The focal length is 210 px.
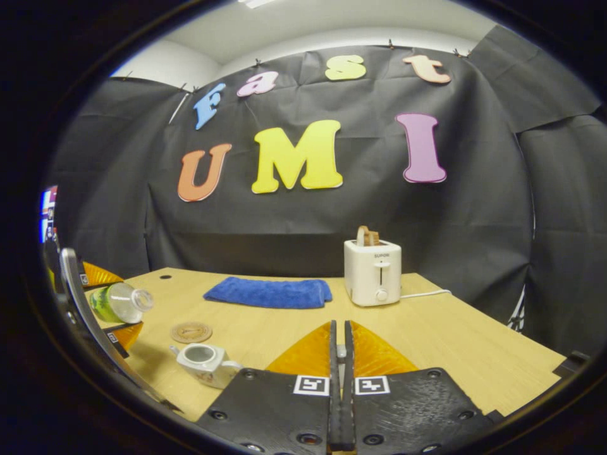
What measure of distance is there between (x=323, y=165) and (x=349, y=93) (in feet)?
1.399

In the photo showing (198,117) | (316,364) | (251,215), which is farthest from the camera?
(198,117)

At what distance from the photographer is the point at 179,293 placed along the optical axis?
0.572 meters

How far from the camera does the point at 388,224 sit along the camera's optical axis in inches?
26.74

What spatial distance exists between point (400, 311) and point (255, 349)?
328mm

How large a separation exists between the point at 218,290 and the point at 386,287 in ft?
1.612

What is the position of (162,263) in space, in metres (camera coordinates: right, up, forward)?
(-0.834, -0.204, 0.983)

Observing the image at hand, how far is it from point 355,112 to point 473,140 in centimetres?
48.2

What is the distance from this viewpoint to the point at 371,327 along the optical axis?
0.352 meters

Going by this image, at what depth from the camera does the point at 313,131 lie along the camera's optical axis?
759 millimetres

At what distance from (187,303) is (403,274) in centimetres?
74.5

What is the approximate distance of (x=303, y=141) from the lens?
2.531 feet

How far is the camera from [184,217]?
3.048 ft

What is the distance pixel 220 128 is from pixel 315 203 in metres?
0.707

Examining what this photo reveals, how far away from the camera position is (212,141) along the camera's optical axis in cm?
91.5

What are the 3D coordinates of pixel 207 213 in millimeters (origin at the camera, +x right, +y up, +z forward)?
(-445, 80, 892)

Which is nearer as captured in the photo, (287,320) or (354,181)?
(287,320)

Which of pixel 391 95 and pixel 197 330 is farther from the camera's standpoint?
pixel 391 95

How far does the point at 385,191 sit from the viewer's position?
0.669 metres

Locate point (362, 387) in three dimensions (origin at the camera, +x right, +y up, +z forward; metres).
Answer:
(0.020, -0.069, 0.054)

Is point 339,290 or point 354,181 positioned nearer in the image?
point 339,290

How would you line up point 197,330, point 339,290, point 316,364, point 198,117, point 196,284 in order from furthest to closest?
point 198,117 > point 196,284 > point 339,290 > point 197,330 > point 316,364

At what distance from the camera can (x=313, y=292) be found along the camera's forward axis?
558 mm
